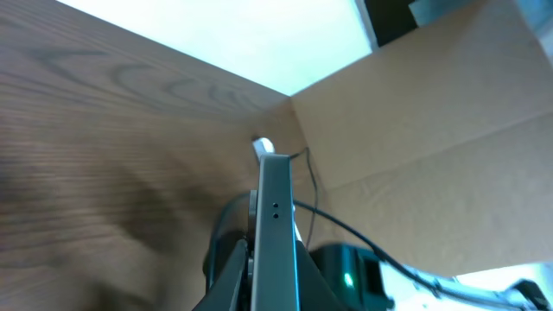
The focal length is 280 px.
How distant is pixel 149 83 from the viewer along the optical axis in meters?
0.490

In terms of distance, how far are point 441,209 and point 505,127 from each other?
0.313m

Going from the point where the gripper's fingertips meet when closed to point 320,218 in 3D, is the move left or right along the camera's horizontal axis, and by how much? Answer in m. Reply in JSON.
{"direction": "right", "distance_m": 0.146}

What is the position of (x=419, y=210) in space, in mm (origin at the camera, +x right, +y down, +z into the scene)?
(484, 188, 962)

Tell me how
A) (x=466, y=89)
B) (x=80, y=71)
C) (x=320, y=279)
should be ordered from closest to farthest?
(x=320, y=279)
(x=80, y=71)
(x=466, y=89)

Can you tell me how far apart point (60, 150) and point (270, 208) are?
344 mm

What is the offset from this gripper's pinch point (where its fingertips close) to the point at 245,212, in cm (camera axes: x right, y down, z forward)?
(-6.9, 8.8, 50.3)

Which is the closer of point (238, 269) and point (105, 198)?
point (238, 269)

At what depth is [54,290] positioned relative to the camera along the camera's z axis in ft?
0.889

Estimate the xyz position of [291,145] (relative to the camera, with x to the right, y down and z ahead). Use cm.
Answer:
(4.5, -3.5, 98.4)

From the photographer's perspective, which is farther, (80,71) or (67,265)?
(80,71)

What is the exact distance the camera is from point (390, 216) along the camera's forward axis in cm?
100.8

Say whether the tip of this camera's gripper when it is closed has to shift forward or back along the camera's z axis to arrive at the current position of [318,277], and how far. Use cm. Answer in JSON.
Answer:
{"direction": "back", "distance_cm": 2.7}

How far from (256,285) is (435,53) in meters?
1.058

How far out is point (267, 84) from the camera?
0.964 metres

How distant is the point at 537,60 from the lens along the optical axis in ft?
2.615

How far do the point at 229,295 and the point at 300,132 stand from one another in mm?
1068

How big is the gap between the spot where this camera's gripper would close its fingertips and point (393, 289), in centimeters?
22.3

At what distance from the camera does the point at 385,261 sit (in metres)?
0.288

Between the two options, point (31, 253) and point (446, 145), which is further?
point (446, 145)

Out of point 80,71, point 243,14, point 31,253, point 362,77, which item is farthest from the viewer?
point 362,77

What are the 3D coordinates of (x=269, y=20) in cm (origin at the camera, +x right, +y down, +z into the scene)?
(-2.2, -30.4, 62.9)

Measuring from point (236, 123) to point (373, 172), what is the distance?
1.894ft

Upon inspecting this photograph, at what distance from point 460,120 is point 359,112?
323 mm

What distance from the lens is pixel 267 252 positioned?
0.077 metres

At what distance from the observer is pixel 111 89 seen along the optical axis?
0.416 meters

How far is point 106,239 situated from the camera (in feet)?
1.085
